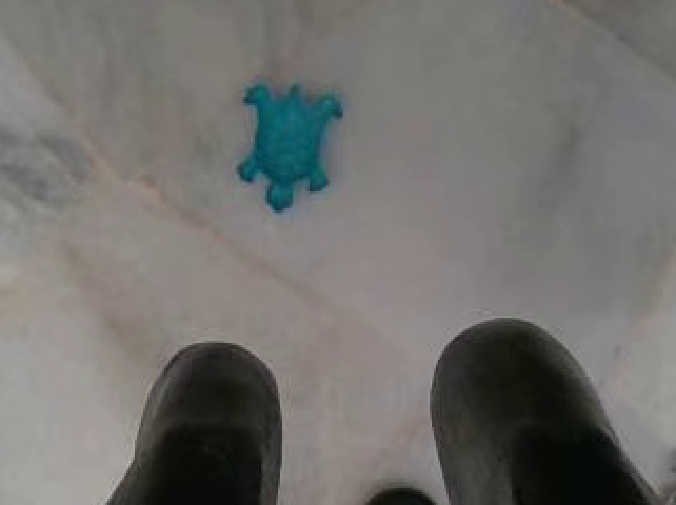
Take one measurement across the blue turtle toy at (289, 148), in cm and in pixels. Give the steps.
True size ≈ 8.9 cm
Edges: (284, 207), (295, 86)
Size in pixels = √((295 − 284)² + (207 − 86)²) = 121 px
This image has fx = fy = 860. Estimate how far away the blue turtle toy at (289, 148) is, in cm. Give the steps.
Distance from the camera = focal length × true size ÷ size in pixels = 860 × 8.9 ÷ 121 = 63.3 cm
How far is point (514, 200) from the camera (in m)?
0.635
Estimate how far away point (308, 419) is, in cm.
63.3
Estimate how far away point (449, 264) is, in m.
0.634
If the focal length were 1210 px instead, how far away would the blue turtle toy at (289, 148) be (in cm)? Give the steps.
Distance from the camera = focal length × true size ÷ size in pixels = 1210 × 8.9 ÷ 121 = 89.0 cm
